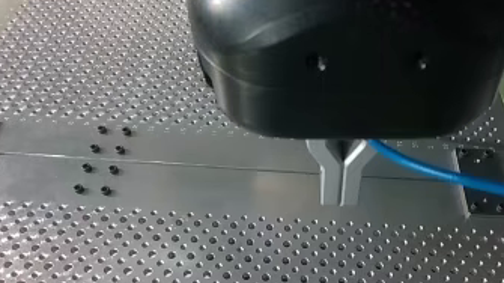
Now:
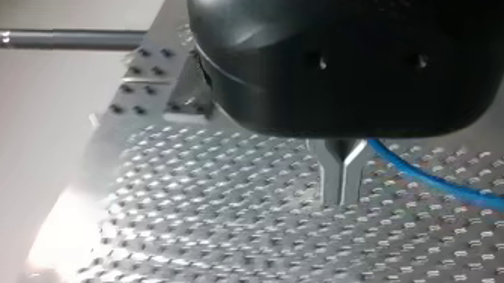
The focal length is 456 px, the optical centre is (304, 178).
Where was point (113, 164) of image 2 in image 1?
out of view
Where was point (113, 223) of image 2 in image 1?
out of view
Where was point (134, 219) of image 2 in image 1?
out of view
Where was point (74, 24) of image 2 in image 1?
out of view
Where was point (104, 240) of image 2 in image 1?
out of view
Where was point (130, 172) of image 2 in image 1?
out of view
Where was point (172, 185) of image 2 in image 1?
out of view
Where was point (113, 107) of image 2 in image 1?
out of view
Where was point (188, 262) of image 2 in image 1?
out of view
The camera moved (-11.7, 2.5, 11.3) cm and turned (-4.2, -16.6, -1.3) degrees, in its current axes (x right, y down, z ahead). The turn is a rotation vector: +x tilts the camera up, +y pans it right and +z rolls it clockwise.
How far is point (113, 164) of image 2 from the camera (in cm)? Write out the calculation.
Same point in image 1: out of view, so can't triangulate
Depth by eye: about 47.6 cm
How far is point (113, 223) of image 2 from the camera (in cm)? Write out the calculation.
Same point in image 1: out of view, so can't triangulate
Depth by eye: about 43.6 cm
